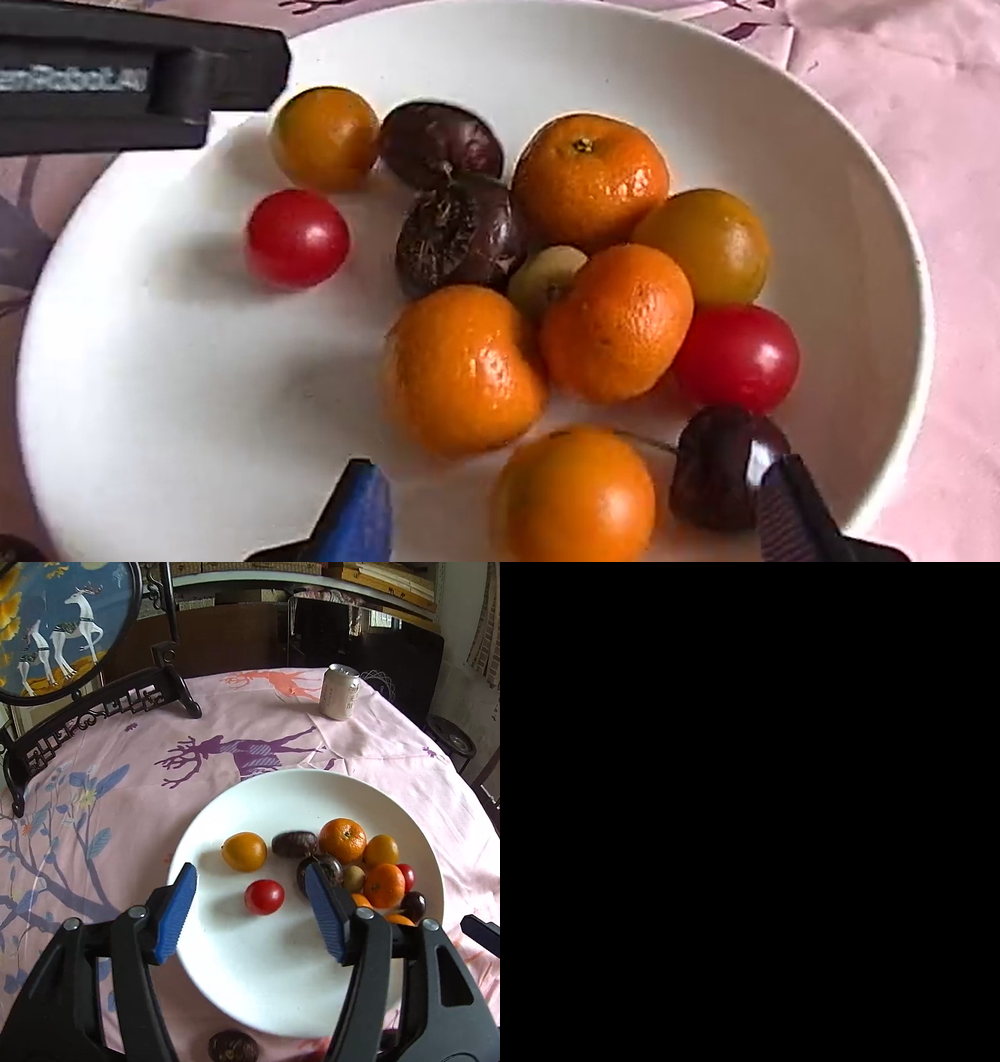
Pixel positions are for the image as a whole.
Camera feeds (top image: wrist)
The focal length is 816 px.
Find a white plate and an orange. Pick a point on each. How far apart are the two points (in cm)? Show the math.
White plate: pixel (169, 440), depth ≈ 20.5 cm
Orange: pixel (574, 507), depth ≈ 15.9 cm
Gap across the image ≈ 11.4 cm
Depth gap = 20.5 − 15.9 = 4.6 cm
Total distance = √(gap across the image² + depth gap²) = √(11.4² + 4.6²) = 12.3 cm
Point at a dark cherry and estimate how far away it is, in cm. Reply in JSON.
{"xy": [727, 468], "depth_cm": 17.0}
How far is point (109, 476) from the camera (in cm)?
18.4
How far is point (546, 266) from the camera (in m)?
0.212
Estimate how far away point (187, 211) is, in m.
0.255
